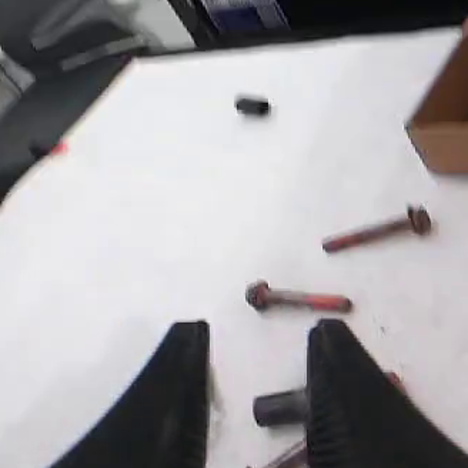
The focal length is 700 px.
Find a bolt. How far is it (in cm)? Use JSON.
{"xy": [418, 223], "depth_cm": 41.8}
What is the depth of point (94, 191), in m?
0.645
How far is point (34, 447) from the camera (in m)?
0.452
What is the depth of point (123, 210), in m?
0.601
